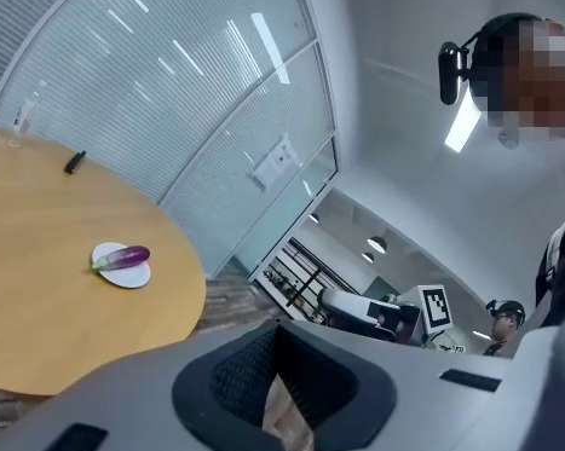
Taking the spot at (161, 301) as the reference, the spot at (211, 313) is farther away by 3.7 feet.
Seen from the camera, the spot at (318, 194) lies at a depth of 9.2 feet.
Taking depth into account, the spot at (318, 194) and the spot at (110, 265) are 9.0 feet apart.
Seen from the camera, the spot at (199, 312) lies at a depth of 1.5 feet.
Relative to the camera, the spot at (307, 197) sits at a depth of 8.7 feet.
Measured from the camera, the spot at (286, 231) is 9.2 feet away.
Measured in 3D, the distance from the spot at (199, 312) to the spot at (211, 313) is 4.1 feet.
In this image, the depth of the spot at (110, 265) is roughly 1.0 feet.
